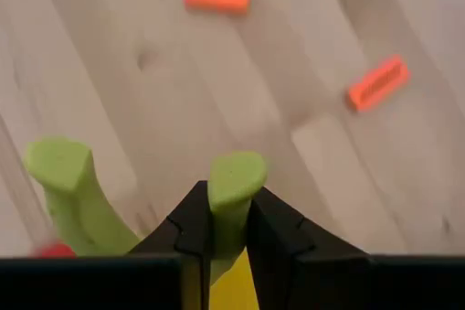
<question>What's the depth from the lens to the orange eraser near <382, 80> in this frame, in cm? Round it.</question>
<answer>25</answer>
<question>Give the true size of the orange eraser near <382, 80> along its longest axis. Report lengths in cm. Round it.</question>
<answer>5</answer>
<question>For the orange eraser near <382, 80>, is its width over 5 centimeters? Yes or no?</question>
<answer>no</answer>
